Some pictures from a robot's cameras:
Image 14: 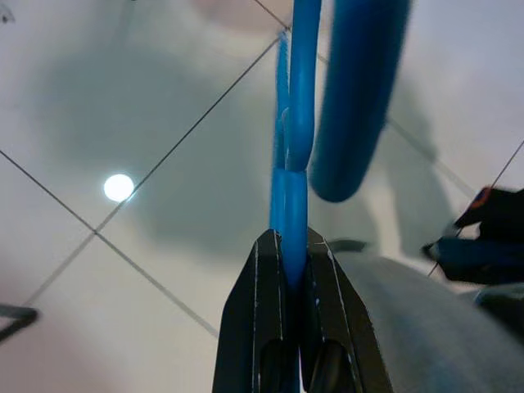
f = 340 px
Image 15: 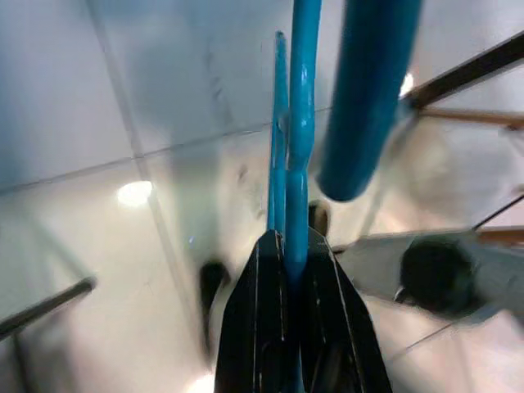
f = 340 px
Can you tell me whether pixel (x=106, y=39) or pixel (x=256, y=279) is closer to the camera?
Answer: pixel (x=256, y=279)
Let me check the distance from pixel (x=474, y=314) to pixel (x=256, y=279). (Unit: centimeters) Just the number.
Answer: 36.4
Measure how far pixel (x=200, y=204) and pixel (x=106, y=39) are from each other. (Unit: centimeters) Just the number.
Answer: 35.8
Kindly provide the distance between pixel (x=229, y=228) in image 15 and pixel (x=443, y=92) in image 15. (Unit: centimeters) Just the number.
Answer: 56.3
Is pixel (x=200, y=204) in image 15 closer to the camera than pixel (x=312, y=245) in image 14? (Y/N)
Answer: N
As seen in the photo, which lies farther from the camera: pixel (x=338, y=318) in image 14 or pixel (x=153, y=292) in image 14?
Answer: pixel (x=153, y=292) in image 14
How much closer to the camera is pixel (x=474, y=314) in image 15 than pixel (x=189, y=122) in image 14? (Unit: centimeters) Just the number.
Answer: 41.2
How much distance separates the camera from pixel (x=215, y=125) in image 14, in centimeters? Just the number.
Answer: 75.5
